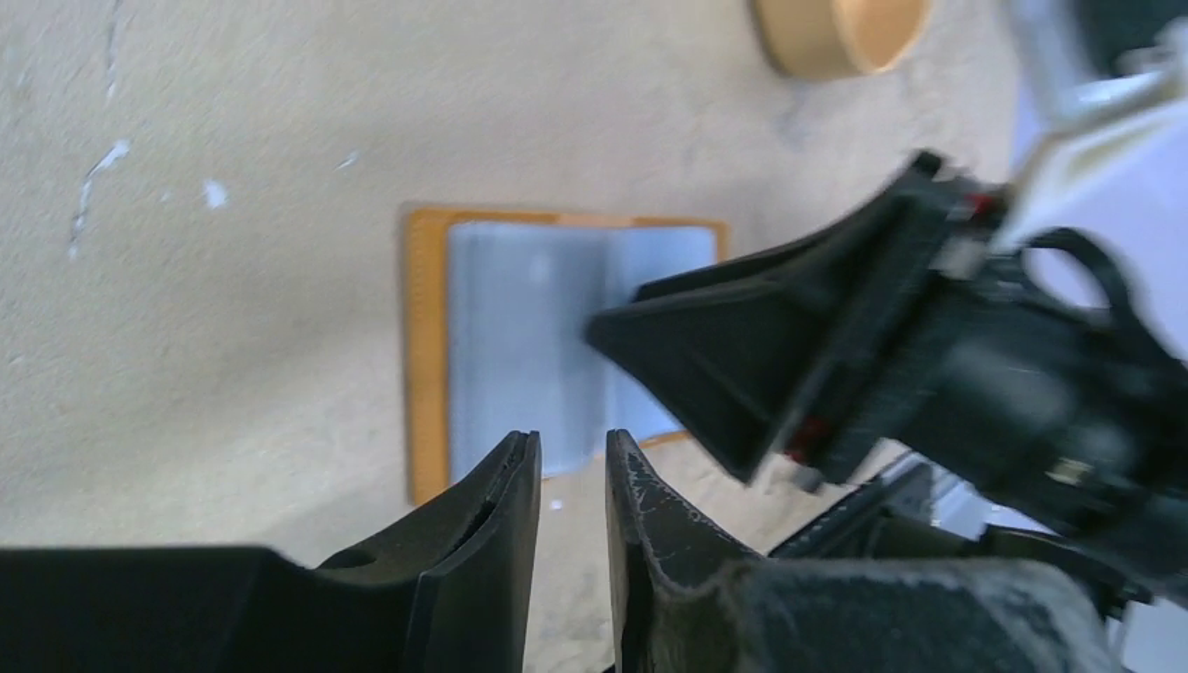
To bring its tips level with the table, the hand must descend 7.8cm.
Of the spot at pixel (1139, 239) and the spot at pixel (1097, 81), the spot at pixel (1139, 239) is lower.
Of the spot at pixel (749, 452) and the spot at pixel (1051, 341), the spot at pixel (1051, 341) is higher.
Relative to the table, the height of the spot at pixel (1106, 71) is 15.5cm.
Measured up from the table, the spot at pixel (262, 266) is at 0.0cm.
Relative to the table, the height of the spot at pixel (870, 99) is 0.0cm.
